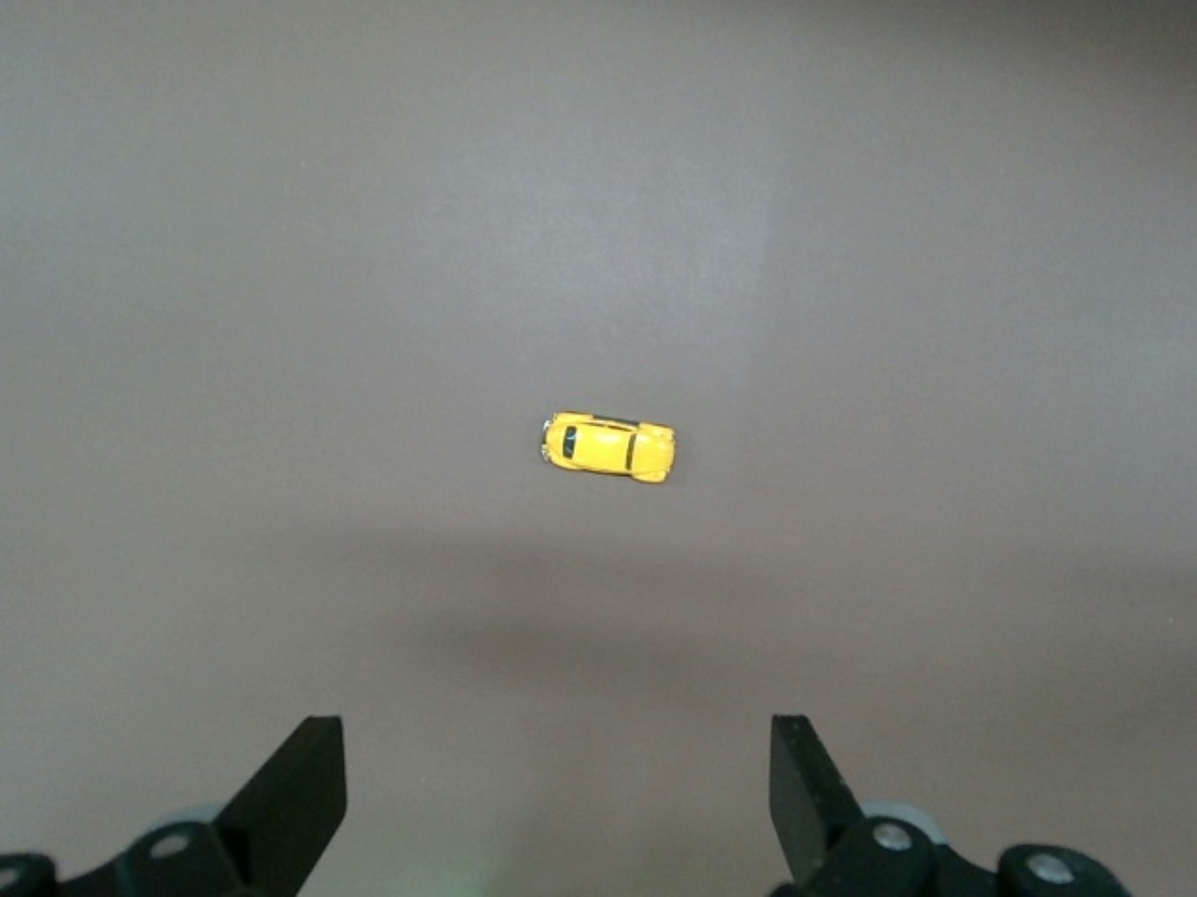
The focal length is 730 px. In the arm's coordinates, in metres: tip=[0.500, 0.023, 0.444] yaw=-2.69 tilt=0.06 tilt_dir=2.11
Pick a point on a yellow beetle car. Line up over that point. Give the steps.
Yellow beetle car: at (608, 449)
Spot straight below the gripper: (588, 454)
Offset right in the picture ≈ 0.016 m
Offset up in the picture ≈ 0.004 m
Picture right, in the arm's axes = (cos(yaw), sin(yaw)) = (cos(-2.69), sin(-2.69)) = (-0.900, -0.436)
Picture up, in the arm's axes = (-sin(yaw), cos(yaw)) = (0.436, -0.900)
Move = offset right × picture right + offset up × picture up = 0.016 × (-0.900, -0.436) + 0.004 × (0.436, -0.900) = (-0.013, -0.011) m
New position = tip + move = (0.500, 0.023) + (-0.013, -0.011) = (0.487, 0.012) m
Length of the move = √((-0.013)² + (-0.011)²) = 0.017 m
Lined up before moving (within 0.02 m)? 0.017 < 0.02, so yes
